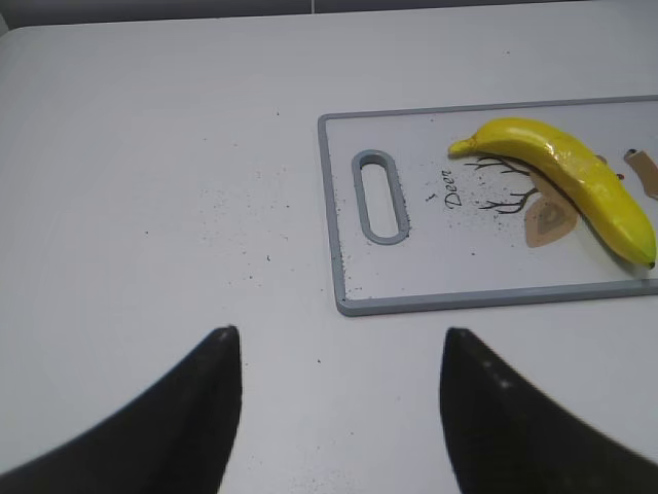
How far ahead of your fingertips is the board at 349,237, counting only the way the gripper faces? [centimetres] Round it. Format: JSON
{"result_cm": 29}

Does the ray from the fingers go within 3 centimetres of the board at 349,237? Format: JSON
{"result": false}

